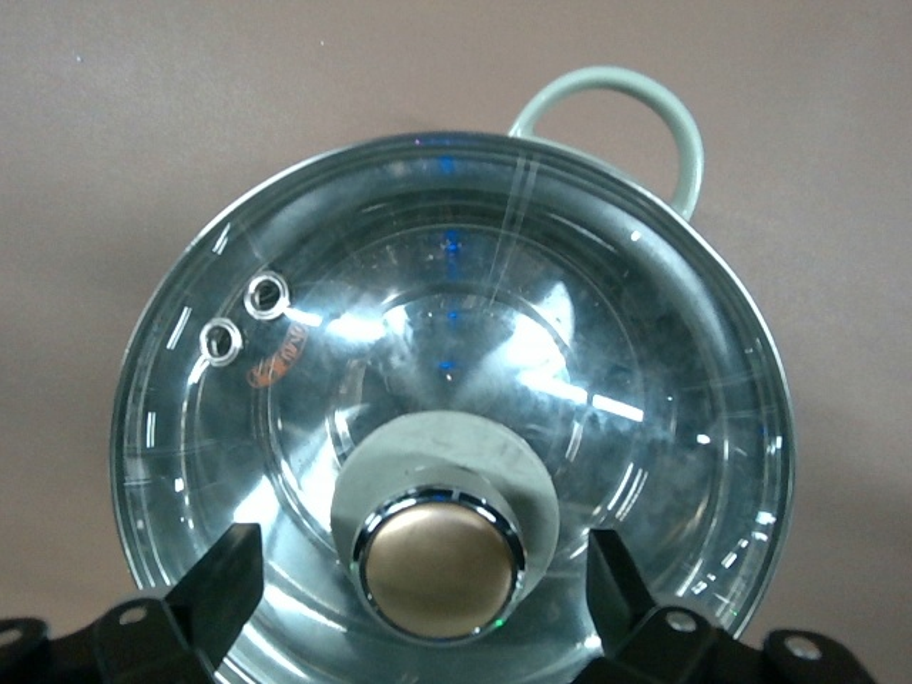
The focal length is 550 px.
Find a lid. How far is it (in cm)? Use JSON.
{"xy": [388, 277], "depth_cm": 21.8}
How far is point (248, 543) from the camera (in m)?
0.141
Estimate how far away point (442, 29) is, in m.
0.300
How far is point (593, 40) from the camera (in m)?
0.302
